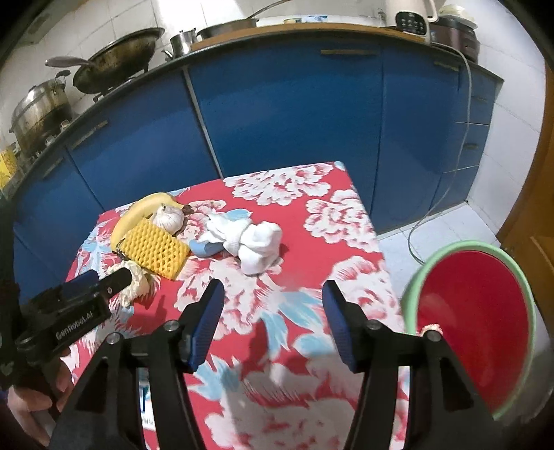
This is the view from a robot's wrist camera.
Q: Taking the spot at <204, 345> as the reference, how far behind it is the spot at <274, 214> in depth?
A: About 205mm
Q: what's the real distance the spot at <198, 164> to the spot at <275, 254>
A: About 374mm
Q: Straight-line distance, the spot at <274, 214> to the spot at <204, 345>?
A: About 219mm
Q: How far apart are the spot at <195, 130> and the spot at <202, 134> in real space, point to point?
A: About 19mm
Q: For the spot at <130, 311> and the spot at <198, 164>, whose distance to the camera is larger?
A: The spot at <198, 164>
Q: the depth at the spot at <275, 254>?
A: About 223mm
